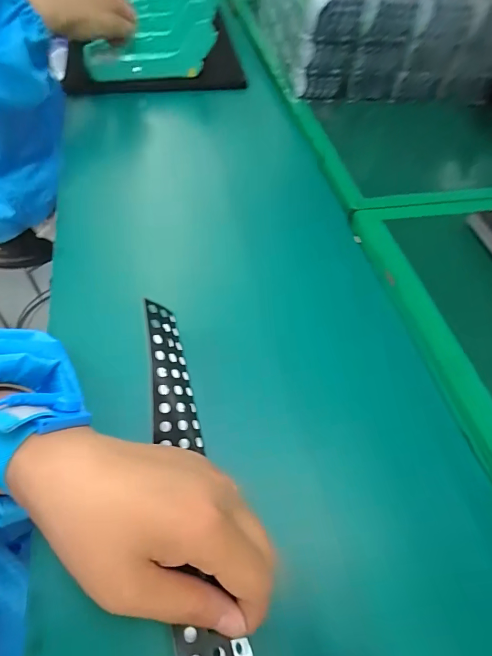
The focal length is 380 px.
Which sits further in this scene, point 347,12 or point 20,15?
point 347,12

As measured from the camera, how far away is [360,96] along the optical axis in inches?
20.56

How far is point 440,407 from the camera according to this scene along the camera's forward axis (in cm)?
60.3

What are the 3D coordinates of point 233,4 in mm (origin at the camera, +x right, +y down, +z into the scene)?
(-29, -586, 743)

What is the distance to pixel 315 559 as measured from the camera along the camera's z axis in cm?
58.9

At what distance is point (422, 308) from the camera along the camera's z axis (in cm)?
32.0

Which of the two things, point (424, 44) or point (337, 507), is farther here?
point (337, 507)

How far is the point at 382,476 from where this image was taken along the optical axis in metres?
0.621

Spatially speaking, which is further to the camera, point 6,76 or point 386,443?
point 386,443

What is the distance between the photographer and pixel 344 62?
482 millimetres

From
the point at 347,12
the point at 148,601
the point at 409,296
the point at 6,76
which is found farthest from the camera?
the point at 347,12

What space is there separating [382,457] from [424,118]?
50.2cm

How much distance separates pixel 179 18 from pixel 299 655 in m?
0.929

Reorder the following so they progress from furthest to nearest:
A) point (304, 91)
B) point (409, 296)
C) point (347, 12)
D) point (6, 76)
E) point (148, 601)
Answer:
1. point (304, 91)
2. point (347, 12)
3. point (6, 76)
4. point (409, 296)
5. point (148, 601)

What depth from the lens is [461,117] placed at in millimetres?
557

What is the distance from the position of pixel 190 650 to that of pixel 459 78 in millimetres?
653

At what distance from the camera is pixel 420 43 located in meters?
0.485

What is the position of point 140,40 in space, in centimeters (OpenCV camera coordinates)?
(-15.5, -40.4, 56.4)

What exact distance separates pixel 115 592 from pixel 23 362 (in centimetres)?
14.2

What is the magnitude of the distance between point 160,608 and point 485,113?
0.671 meters

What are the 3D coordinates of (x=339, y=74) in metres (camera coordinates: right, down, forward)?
(0.109, -0.301, 0.494)

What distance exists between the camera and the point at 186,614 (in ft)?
0.519
